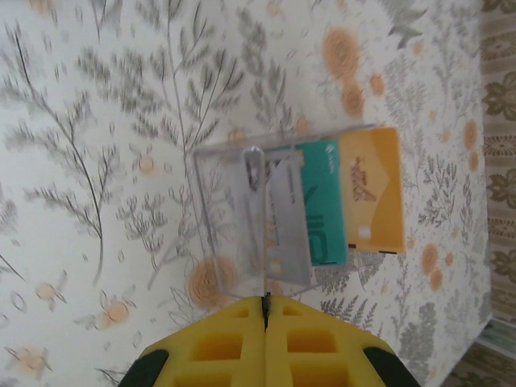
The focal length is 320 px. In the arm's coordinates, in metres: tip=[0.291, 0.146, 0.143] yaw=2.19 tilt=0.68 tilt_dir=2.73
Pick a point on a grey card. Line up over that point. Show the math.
Grey card: pixel (286, 218)
Where the gripper would land: (145, 233)
Gap right in the picture ~ 0.077 m
Gap up in the picture ~ 0.006 m
Picture right, in the arm's axes = (cos(yaw), sin(yaw)) = (cos(2.19), sin(2.19)) = (-0.580, 0.814)
Picture up, in the arm's axes = (-sin(yaw), cos(yaw)) = (-0.814, -0.580)
Move = gap right * picture right + gap up * picture up = 0.077 * (-0.580, 0.814) + 0.006 * (-0.814, -0.580) = (-0.050, 0.059) m
New position = tip + move = (0.291, 0.146) + (-0.050, 0.059) = (0.241, 0.205) m
Distance to move = sqrt((-0.050)**2 + 0.059**2) = 0.077 m
Lined up before the move (within 0.02 m)? 0.077 >= 0.02, so no
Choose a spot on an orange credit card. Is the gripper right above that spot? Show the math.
Orange credit card: pixel (372, 189)
Where the gripper would land: (145, 233)
Gap right in the picture ~ 0.140 m
Gap up in the picture ~ 0.023 m
Picture right, in the arm's axes = (cos(yaw), sin(yaw)) = (cos(2.19), sin(2.19)) = (-0.580, 0.814)
Picture up, in the arm's axes = (-sin(yaw), cos(yaw)) = (-0.814, -0.580)
Move = gap right * picture right + gap up * picture up = 0.140 * (-0.580, 0.814) + 0.023 * (-0.814, -0.580) = (-0.100, 0.101) m
New position = tip + move = (0.291, 0.146) + (-0.100, 0.101) = (0.191, 0.247) m
Distance to move = sqrt((-0.100)**2 + 0.101**2) = 0.142 m
Lined up (within 0.02 m)? 0.142 >= 0.02, so no
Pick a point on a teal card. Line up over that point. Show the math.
Teal card: pixel (322, 202)
Where the gripper would land: (145, 233)
Gap right in the picture ~ 0.102 m
Gap up in the picture ~ 0.016 m
Picture right, in the arm's axes = (cos(yaw), sin(yaw)) = (cos(2.19), sin(2.19)) = (-0.580, 0.814)
Picture up, in the arm's axes = (-sin(yaw), cos(yaw)) = (-0.814, -0.580)
Move = gap right * picture right + gap up * picture up = 0.102 * (-0.580, 0.814) + 0.016 * (-0.814, -0.580) = (-0.072, 0.074) m
New position = tip + move = (0.291, 0.146) + (-0.072, 0.074) = (0.219, 0.220) m
Distance to move = sqrt((-0.072)**2 + 0.074**2) = 0.103 m
Lined up before the move (within 0.02 m)? 0.103 >= 0.02, so no
